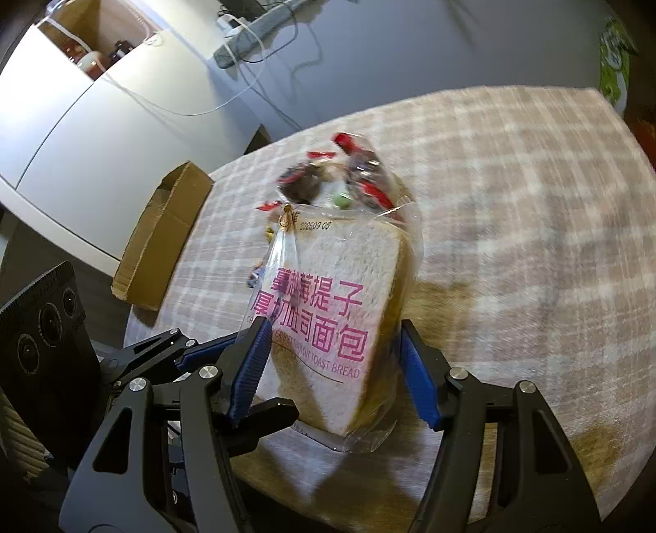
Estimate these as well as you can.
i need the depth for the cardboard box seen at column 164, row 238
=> 328 mm
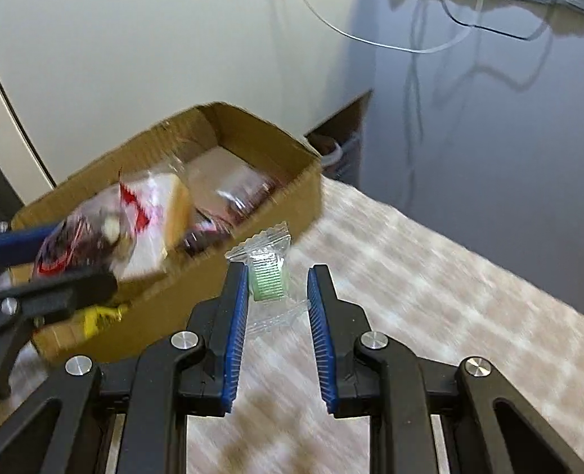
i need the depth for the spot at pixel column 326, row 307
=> 99 mm
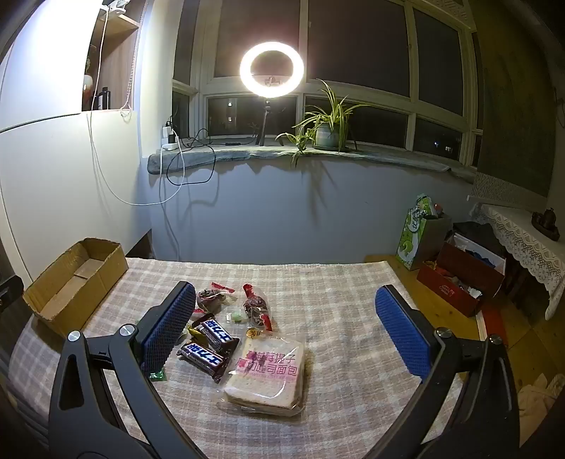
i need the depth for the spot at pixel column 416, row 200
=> 821 mm
